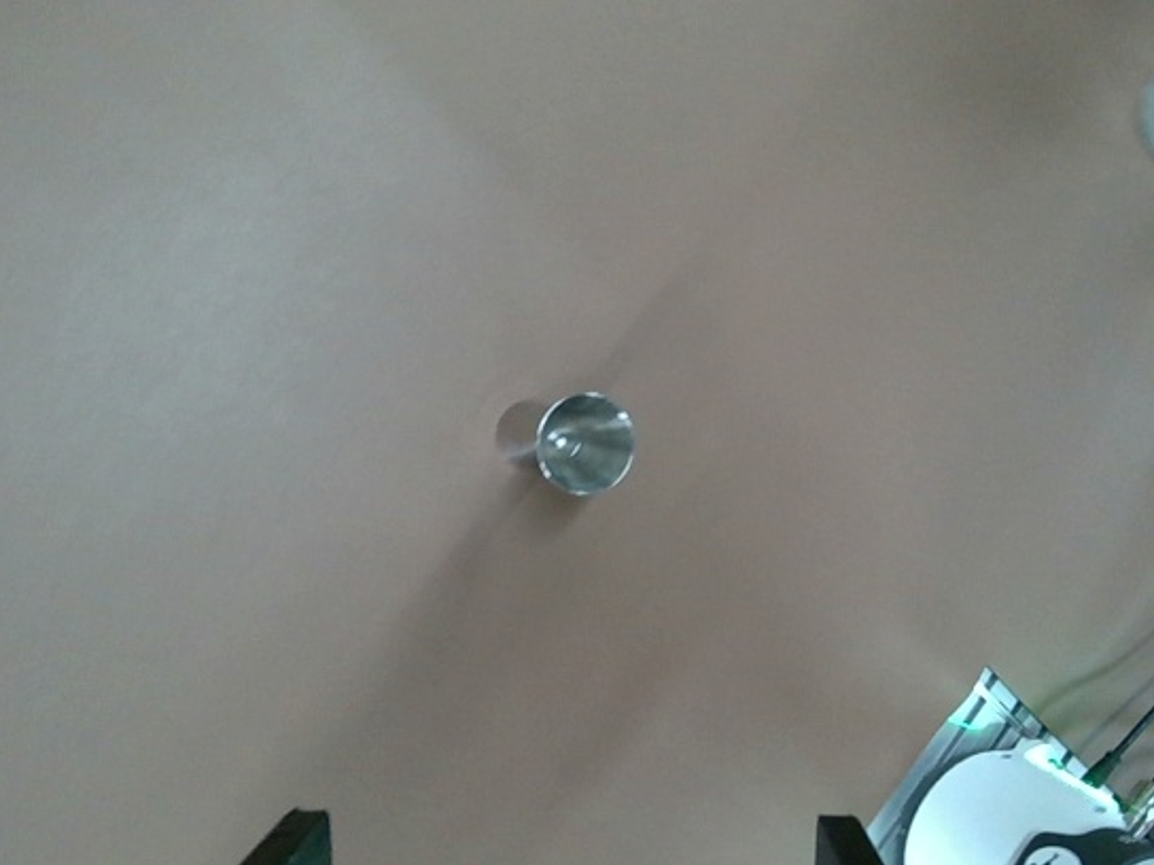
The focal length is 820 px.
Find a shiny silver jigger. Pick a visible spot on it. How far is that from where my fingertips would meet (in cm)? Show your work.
Where the fingertips would meet: at (577, 828), depth ≈ 16.4 cm
Shiny silver jigger: at (575, 439), depth ≈ 38.9 cm
Forward = object depth − fingertip depth = 38.9 − 16.4 = 22.5 cm
Right of the fingertips ≈ -1.5 cm
Down from the fingertips ≈ -9.9 cm
Distance = √(forward² + right² + down²) = √(22.5² + (-1.5)² + (-9.9)²) = 24.6 cm
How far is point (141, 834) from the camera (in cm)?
43.7
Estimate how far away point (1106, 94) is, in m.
0.62
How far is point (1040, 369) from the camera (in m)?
0.63
